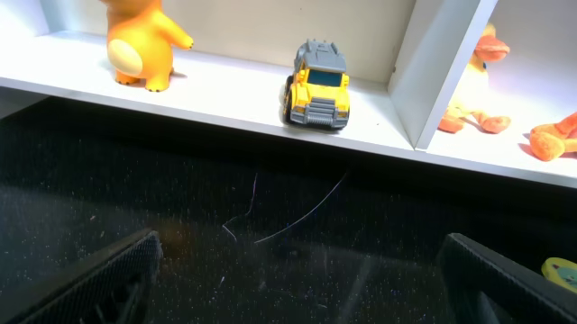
sensor-to-point (392, 20) distance: 40.0 cm
further back: point (40, 32) or point (206, 264): point (40, 32)
point (59, 21) depth from viewpoint: 45.4 cm
